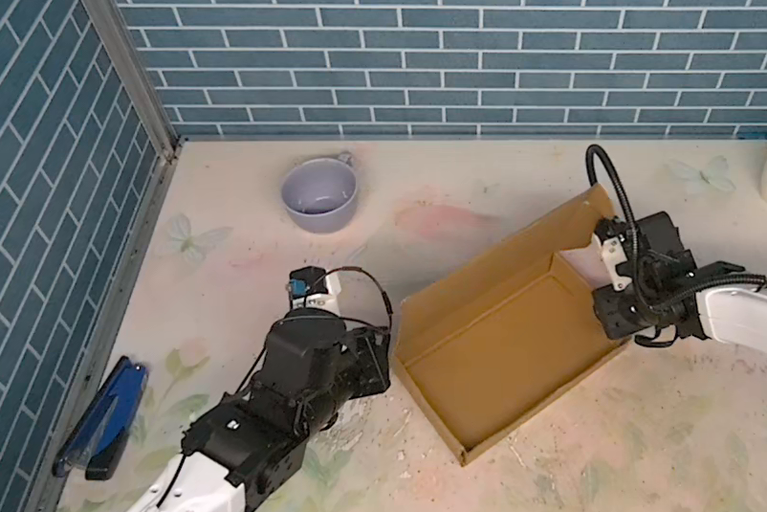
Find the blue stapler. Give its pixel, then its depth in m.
(96, 445), 0.873 m
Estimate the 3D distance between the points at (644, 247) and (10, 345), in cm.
76.3
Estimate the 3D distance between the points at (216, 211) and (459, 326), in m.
0.455
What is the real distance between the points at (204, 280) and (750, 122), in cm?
95.7
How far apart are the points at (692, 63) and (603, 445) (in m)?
0.628
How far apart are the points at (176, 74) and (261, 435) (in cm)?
78.4
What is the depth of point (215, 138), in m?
1.271
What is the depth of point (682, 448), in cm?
89.1
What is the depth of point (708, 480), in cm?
86.8
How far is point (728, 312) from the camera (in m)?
0.664
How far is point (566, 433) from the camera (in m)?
0.906
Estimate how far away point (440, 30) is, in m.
1.110
